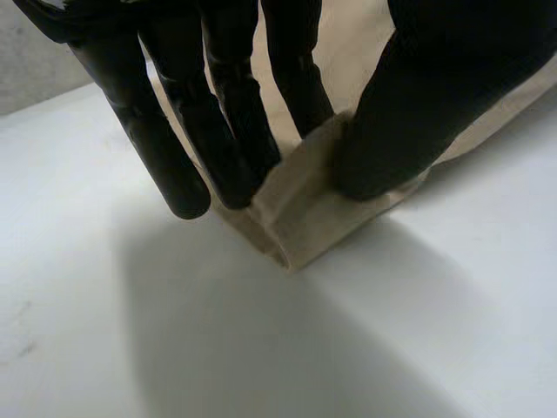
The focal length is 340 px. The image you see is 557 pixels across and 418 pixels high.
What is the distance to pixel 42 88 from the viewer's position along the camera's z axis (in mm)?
562

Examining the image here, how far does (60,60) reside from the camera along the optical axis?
56.1 centimetres

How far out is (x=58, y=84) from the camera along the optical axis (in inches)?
22.51

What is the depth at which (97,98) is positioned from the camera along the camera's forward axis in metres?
0.523

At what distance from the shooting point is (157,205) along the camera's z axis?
335 mm

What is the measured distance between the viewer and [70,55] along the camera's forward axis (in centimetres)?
56.7

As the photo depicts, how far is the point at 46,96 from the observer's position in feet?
1.867

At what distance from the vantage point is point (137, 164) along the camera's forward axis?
39.0cm

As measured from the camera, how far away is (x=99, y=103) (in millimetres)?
512
